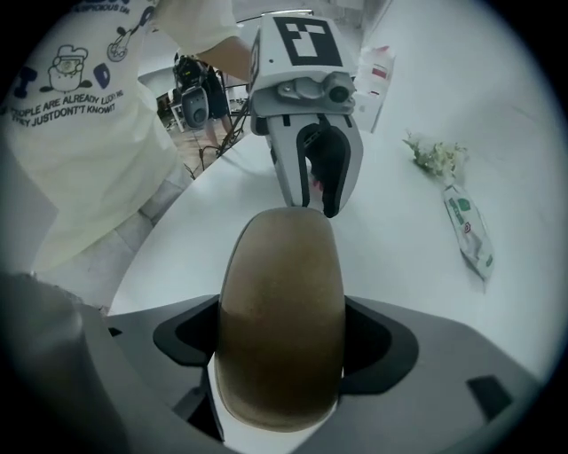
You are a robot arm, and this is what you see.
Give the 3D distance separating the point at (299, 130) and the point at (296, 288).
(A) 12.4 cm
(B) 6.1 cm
A
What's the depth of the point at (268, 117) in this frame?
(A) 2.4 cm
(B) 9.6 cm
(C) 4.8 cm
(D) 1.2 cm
B
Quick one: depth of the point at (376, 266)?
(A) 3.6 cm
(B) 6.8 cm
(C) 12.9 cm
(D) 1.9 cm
C
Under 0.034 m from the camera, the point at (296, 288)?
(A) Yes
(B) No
B
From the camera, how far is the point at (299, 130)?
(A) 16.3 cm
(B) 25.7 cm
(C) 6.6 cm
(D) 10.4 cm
D
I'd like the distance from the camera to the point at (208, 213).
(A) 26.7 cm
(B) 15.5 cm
B
